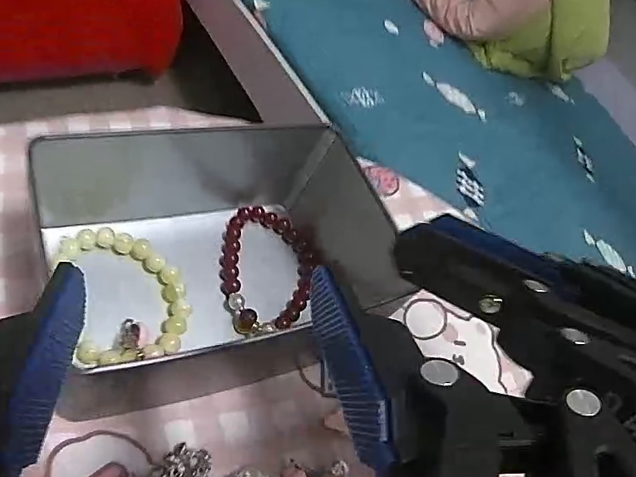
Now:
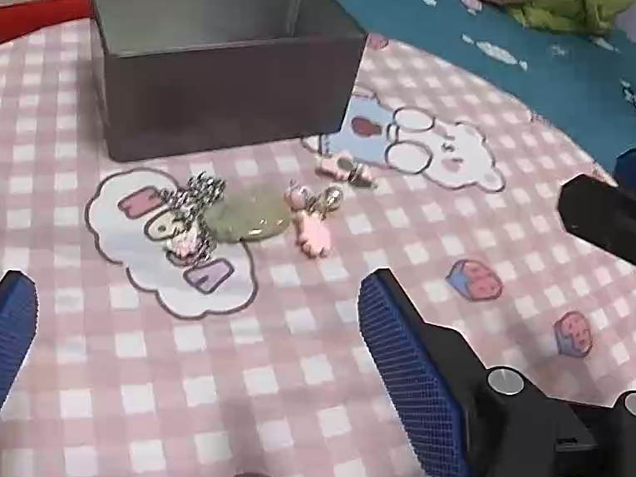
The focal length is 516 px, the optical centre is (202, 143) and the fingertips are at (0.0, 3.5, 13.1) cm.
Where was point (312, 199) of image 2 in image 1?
out of view
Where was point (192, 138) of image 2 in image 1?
[164, 381]
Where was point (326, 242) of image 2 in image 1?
out of view
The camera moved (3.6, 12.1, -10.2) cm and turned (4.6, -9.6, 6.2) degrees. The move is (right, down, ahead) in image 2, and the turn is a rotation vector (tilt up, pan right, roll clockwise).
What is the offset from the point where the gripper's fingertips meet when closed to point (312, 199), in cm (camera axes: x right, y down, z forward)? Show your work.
Match in image 1: out of view, so can't triangulate
Estimated depth ≈ 26.5 cm
Right of the camera = (x − centre x) × depth / focal length = (312 − 202) × 26.5 / 516 = 5.6 cm
Down from the camera = (y − centre y) × depth / focal length = (199 − 143) × 26.5 / 516 = 2.9 cm
Offset = (right, down, depth) − fingertips = (5.6, 2.9, 26.5) − (0.0, 3.5, 13.1) = (5.6, -0.6, 13.4) cm
If I closed now, would that point be between the fingertips? no
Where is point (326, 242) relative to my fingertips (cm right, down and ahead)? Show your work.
Match in image 1: out of view, so can't triangulate
Estimated depth ≈ 24.4 cm
Right of the camera ≈ 6.0 cm
Down from the camera ≈ 4.8 cm
Offset = (right, down, depth) − fingertips = (6.0, 4.8, 24.4) − (0.0, 3.5, 13.1) = (6.0, 1.3, 11.3) cm
If I closed now, would that point be between the fingertips? no
